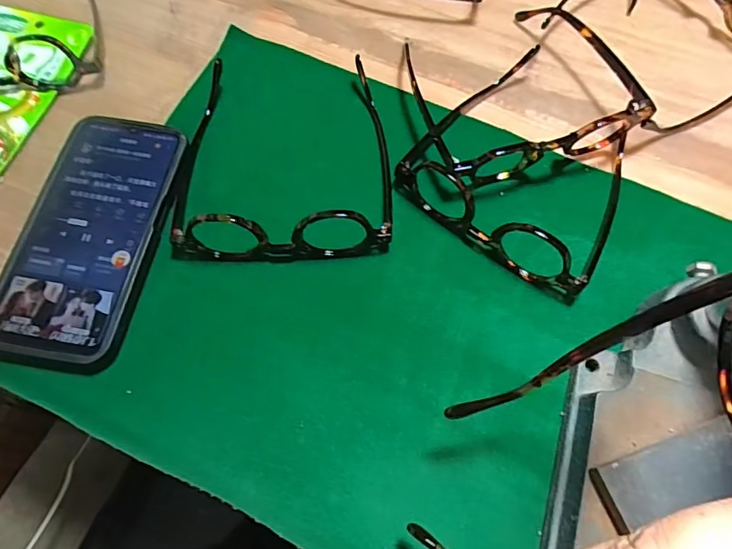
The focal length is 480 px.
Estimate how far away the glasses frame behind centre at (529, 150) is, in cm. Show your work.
Opposite edges: (403, 161), (646, 93)
True size ≈ 17.8 cm
Apparent size = √((646 - 403)² + (161 - 93)²) = 252 px
Distance from the camera = focal length · true size / apparent size = 480 · 17.8 / 252 = 33.9 cm
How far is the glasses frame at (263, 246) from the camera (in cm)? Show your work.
Opposite edges: (177, 180), (392, 182)
True size ≈ 14.3 cm
Apparent size = √((392 - 177)² + (182 - 180)²) = 215 px
Distance from the camera = focal length · true size / apparent size = 480 · 14.3 / 215 = 31.9 cm
